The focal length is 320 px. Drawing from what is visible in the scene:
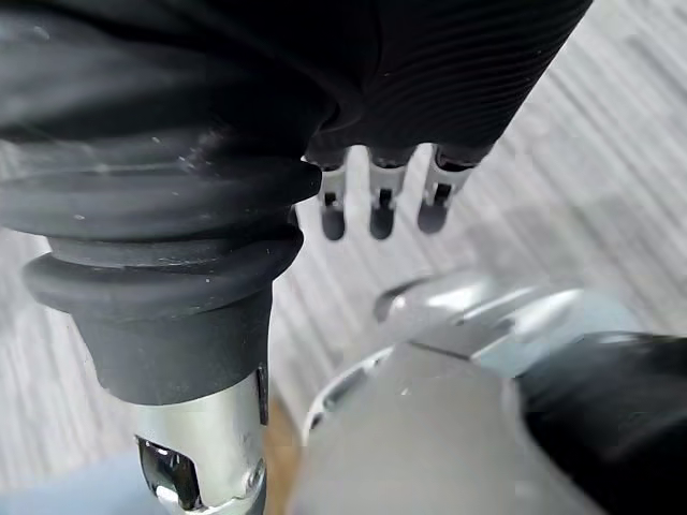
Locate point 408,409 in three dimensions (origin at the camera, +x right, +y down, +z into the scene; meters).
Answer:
(0.044, 0.081, 0.190)

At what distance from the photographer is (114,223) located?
47 mm

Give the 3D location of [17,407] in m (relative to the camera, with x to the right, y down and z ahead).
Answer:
(-1.081, 0.467, 1.084)

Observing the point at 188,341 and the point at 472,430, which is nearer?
the point at 188,341

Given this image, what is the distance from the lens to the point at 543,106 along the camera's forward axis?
19.53 inches

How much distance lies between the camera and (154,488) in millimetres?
78

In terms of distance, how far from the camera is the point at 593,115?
1.550ft

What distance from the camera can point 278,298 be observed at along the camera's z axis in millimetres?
665

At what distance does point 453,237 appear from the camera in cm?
53.8

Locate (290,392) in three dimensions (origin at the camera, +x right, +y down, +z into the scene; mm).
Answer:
(-89, 248, 660)

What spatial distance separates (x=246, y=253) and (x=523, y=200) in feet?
1.797

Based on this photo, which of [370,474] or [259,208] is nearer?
[259,208]

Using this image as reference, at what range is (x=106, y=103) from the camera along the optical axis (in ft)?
0.134

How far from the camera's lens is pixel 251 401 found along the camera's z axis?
3.02 inches

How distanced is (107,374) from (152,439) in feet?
0.053

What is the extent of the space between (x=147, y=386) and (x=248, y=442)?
0.094 feet

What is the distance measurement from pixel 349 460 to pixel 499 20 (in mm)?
193

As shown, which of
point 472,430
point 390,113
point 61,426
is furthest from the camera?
point 61,426

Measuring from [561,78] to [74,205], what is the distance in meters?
0.653

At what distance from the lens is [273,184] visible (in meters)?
0.059

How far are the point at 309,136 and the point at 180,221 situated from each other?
33mm

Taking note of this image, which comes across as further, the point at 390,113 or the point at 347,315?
the point at 347,315

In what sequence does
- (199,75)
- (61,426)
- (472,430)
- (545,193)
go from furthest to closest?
(61,426) > (545,193) > (472,430) > (199,75)
